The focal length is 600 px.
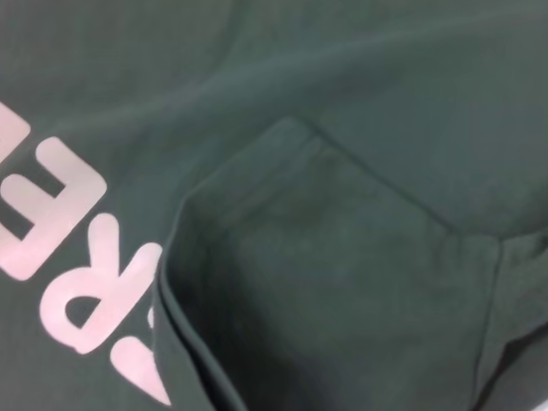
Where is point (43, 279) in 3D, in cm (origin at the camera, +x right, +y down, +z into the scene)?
(-9.0, 2.9, 23.9)

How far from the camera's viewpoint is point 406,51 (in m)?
0.236

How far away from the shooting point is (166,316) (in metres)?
0.217

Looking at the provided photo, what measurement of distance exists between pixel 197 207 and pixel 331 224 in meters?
0.053

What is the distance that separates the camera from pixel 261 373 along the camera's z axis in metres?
0.216

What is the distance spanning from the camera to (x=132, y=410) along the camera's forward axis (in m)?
0.220

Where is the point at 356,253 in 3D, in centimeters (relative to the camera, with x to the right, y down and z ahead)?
(3.1, 1.8, 22.1)

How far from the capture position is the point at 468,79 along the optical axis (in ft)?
0.754

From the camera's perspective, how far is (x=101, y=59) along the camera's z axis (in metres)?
0.258

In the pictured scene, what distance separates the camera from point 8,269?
242 millimetres

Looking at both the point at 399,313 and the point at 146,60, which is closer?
the point at 399,313

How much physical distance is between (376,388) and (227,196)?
0.091 metres

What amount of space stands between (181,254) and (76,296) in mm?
45

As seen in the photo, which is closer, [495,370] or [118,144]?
[495,370]

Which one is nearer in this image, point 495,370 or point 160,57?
point 495,370

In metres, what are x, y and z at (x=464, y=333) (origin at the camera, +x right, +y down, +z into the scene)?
(0.067, 0.045, 0.208)

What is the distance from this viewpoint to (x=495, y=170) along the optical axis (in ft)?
0.722

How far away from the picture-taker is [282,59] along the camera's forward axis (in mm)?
244

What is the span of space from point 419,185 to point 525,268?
0.155ft

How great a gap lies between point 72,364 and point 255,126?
114mm

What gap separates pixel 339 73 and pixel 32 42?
13.4 cm
